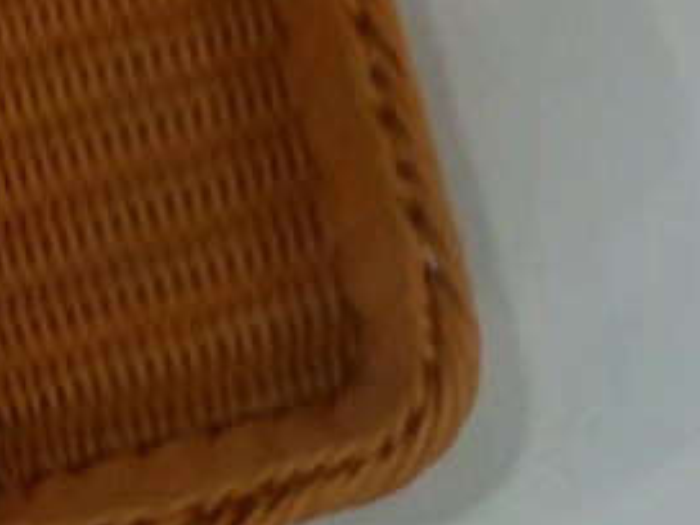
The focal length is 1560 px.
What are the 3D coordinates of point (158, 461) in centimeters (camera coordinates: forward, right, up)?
(42.1, -5.2, -5.4)

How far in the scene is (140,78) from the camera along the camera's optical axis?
472 millimetres

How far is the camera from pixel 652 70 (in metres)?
0.45

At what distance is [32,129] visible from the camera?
472mm

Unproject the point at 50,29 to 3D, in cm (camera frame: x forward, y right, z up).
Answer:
(48.0, -9.2, 7.2)

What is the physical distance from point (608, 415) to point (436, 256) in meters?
0.10

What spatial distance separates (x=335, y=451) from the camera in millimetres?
343

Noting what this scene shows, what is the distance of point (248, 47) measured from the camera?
0.47m

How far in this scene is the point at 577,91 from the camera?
455mm

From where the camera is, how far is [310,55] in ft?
1.43

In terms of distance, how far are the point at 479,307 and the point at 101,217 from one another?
11.3 cm

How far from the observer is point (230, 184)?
0.46 metres

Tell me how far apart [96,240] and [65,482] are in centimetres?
7.3

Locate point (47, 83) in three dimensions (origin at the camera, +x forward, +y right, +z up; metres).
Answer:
(0.476, -0.092, 0.055)

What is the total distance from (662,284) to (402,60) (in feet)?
0.35

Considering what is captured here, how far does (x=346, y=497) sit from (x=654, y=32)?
18.3 centimetres

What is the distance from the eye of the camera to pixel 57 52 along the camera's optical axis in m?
0.48

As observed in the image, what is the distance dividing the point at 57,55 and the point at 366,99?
14.1cm
